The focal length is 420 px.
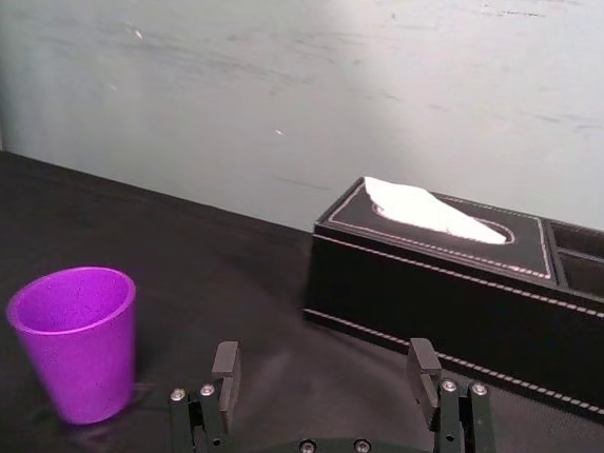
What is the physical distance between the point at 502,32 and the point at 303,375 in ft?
1.753

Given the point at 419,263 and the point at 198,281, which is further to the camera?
the point at 198,281

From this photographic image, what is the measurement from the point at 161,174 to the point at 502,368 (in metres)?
0.791

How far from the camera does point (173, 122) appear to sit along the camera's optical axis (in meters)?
0.846

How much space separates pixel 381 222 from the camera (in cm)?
33.1

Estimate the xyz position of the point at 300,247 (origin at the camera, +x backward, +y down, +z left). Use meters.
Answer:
(-0.474, 0.023, 0.001)

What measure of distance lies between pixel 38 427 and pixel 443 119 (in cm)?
61.5

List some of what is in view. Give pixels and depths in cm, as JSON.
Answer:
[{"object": "purple cup", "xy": [76, 340], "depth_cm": 21.4}, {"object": "black tissue box", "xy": [463, 284], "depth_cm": 28.9}]

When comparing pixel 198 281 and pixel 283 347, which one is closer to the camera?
pixel 283 347

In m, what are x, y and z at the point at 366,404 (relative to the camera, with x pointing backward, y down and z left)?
(-0.287, 0.123, -0.044)

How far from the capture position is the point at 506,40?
1.867ft

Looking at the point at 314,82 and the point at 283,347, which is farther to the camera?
the point at 314,82

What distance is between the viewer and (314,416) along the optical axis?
27.5cm

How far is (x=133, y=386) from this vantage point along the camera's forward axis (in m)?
0.283

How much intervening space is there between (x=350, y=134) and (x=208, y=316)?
0.452 meters

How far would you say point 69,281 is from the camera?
0.267m

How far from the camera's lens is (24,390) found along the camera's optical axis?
273 mm

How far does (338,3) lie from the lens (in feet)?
2.085
